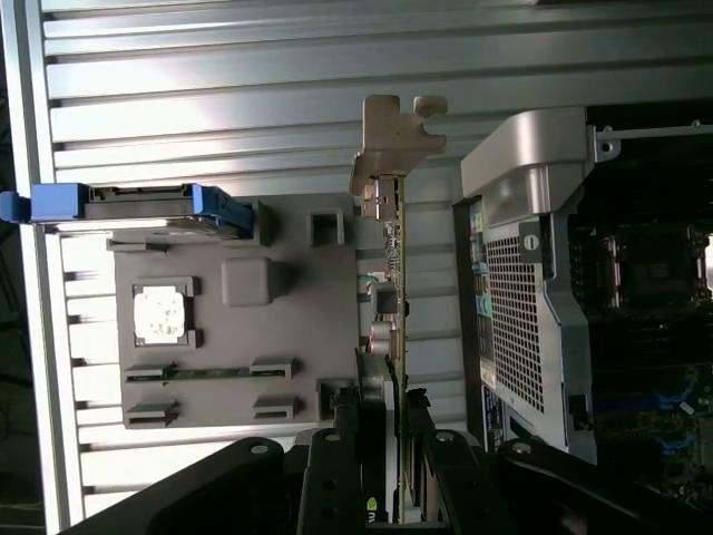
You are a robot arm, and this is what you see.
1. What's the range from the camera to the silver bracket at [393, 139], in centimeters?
13.0 centimeters
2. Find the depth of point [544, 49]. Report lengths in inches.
15.9 inches
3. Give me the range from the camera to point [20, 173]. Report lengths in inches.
15.8 inches
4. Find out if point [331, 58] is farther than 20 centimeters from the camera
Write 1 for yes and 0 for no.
1
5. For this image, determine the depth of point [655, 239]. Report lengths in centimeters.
38.8 centimeters
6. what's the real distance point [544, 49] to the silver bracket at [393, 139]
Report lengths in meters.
0.361 meters
